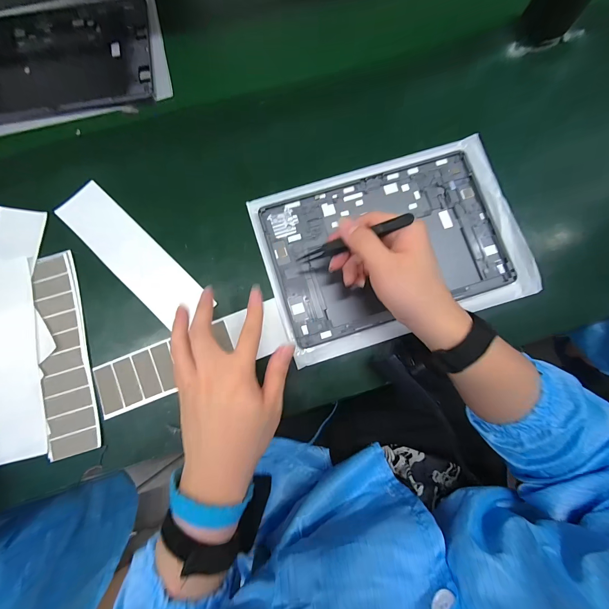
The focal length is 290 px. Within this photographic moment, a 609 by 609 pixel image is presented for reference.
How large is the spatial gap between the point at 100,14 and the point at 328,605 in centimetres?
68.3

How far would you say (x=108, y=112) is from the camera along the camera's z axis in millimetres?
365

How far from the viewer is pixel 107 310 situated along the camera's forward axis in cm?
32.3

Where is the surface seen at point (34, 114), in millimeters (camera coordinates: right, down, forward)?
(-342, -240, 363)

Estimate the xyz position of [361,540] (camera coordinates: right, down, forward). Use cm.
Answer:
(4.1, 17.2, 20.9)

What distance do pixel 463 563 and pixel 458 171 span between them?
0.373 meters

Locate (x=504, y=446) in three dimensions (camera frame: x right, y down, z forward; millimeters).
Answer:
(189, 134, 271)

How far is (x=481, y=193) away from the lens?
1.107ft

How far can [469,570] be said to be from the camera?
0.190m

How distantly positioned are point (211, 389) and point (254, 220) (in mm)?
194

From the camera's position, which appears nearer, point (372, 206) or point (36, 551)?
point (372, 206)

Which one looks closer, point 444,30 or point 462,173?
point 462,173

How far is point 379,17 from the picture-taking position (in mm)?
516

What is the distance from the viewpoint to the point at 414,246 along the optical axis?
0.760 ft

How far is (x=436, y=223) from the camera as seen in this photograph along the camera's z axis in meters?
0.338

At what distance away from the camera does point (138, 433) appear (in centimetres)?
31.4

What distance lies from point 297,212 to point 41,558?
63.1 cm

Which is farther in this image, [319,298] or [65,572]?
[65,572]

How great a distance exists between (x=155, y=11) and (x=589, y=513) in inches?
29.26

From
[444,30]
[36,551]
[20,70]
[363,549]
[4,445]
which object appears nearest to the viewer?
[363,549]

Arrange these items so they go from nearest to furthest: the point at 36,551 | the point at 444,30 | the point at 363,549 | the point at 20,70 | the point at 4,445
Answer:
the point at 363,549 → the point at 4,445 → the point at 20,70 → the point at 36,551 → the point at 444,30

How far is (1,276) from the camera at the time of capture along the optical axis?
328 millimetres

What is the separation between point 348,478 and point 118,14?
0.661 m
